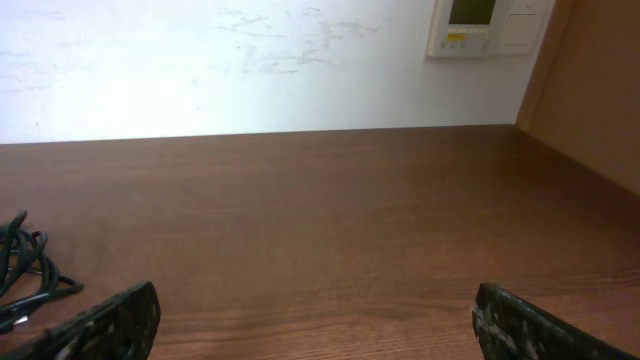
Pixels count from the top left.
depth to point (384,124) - 67.3 cm
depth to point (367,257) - 35.3 cm
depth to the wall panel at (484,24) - 59.5 cm
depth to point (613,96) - 53.1 cm
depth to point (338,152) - 57.0 cm
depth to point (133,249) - 35.0 cm
